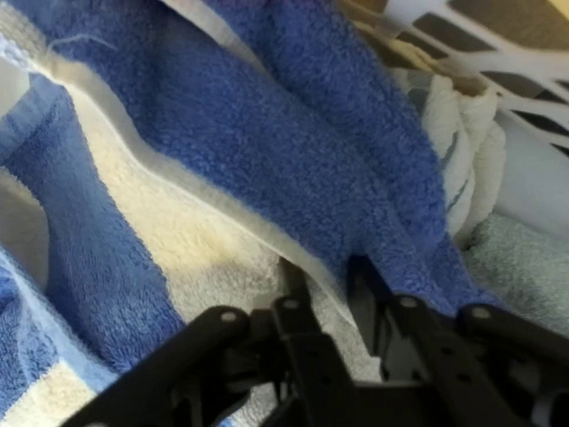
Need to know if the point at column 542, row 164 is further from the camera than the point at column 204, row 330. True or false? True.
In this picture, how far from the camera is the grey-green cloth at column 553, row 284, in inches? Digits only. 10.0
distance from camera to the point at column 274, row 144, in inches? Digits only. 5.6
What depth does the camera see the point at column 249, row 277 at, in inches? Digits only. 5.9
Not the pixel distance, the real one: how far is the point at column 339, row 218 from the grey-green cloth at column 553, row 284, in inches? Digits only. 6.8
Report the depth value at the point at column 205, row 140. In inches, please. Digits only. 5.4
